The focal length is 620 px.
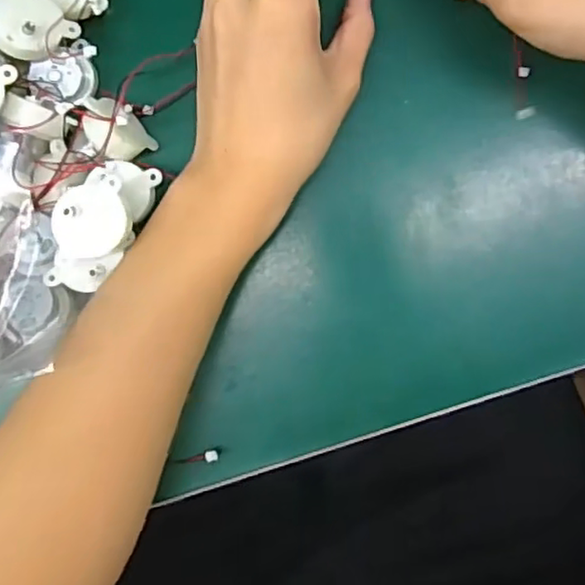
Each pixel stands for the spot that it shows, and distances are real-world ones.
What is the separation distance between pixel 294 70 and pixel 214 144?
0.05 metres

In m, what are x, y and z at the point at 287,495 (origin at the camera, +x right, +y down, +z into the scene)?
(-0.001, 0.143, 0.514)

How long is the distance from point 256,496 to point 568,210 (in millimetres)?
331

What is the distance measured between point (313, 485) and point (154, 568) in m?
0.14

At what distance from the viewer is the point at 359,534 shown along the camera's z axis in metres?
0.49

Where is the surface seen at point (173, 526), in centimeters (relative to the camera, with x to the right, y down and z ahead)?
(-8.9, 17.0, 54.1)

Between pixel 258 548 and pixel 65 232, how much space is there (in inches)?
12.80

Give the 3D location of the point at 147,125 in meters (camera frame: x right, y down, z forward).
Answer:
(-0.075, -0.090, 0.317)

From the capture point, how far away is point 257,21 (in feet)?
0.79

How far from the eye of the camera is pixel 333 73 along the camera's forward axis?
0.27 m

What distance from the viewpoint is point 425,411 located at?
0.34 meters

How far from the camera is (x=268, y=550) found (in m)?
0.51

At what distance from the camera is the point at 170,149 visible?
1.052ft

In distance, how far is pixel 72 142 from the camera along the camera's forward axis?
0.973ft

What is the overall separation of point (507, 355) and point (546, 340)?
0.84 inches

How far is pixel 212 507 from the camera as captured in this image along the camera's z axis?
0.54m

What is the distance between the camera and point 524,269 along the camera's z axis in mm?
324
